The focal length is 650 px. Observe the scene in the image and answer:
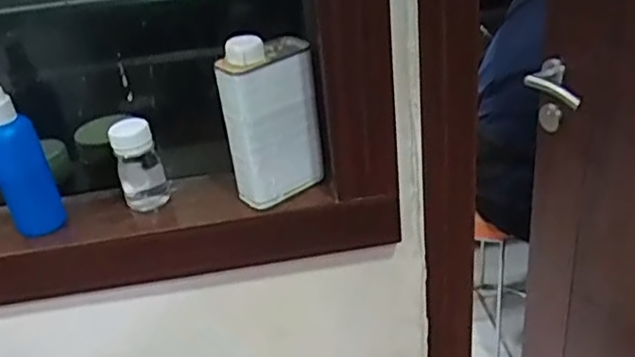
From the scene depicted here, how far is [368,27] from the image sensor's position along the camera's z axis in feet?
1.45

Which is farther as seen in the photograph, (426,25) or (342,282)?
(342,282)

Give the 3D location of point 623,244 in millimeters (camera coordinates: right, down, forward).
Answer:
(648, 139, 1372)

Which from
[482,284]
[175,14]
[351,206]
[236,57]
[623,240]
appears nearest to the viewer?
[236,57]

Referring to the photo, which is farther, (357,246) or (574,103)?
(574,103)

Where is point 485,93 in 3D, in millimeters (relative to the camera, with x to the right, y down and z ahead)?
(407, -207, 1569)

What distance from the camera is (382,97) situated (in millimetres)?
470

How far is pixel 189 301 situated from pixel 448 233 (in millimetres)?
235

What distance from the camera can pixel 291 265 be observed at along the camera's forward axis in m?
0.54

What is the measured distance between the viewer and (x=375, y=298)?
1.894 feet

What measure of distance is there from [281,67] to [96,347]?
0.31 m

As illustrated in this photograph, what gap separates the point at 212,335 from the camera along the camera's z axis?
1.935 feet

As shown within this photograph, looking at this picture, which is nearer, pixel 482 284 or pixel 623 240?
pixel 623 240

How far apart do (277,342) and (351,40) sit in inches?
11.57

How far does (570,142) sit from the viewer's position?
1.18 m

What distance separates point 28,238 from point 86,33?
138.6cm

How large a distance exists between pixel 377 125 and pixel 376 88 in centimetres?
2.9

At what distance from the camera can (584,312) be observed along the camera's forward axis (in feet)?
5.10

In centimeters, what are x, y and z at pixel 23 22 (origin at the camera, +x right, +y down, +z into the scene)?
(-82.9, -44.1, 182.3)

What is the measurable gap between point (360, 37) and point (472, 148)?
15.2 centimetres

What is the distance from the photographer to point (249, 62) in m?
0.46

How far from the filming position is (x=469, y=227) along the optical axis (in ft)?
1.85

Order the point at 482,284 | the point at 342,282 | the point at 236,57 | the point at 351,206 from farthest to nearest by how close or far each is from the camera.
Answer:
the point at 482,284 → the point at 342,282 → the point at 351,206 → the point at 236,57
